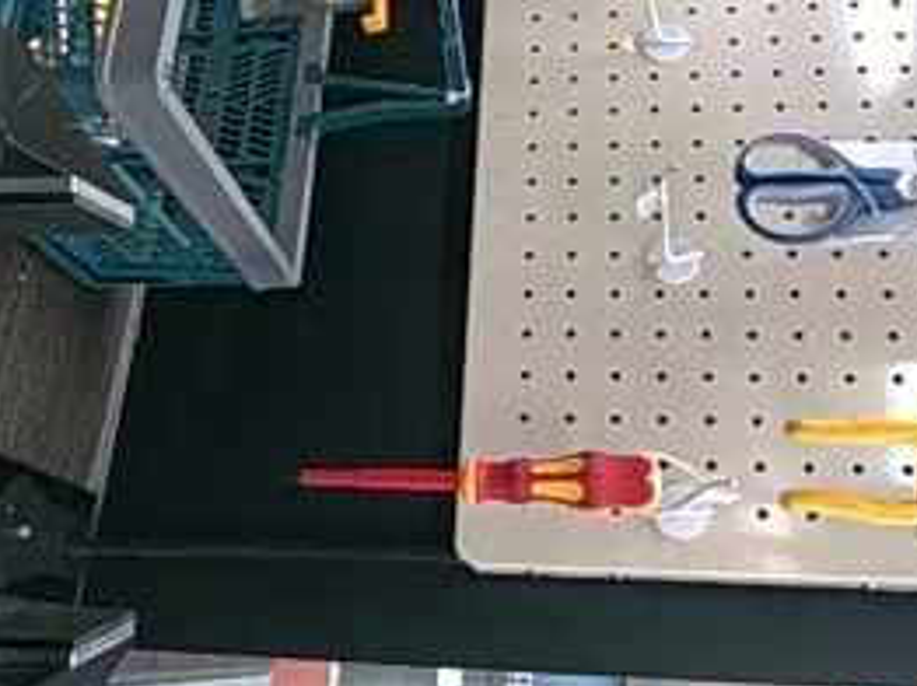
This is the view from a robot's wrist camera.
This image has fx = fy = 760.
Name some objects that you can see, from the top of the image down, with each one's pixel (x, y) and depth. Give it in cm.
white pegboard hook: [663, 43]; 55.4 cm
white pegboard hook: [673, 260]; 50.0 cm
red screwdriver: [582, 481]; 37.9 cm
white pegboard hook: [691, 502]; 44.5 cm

